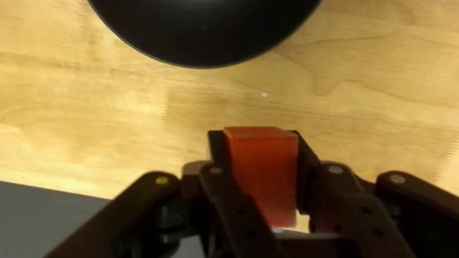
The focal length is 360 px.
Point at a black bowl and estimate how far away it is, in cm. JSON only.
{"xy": [197, 35], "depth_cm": 28.1}
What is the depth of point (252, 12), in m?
0.279
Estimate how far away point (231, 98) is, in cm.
32.9
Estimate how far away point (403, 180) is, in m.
0.119
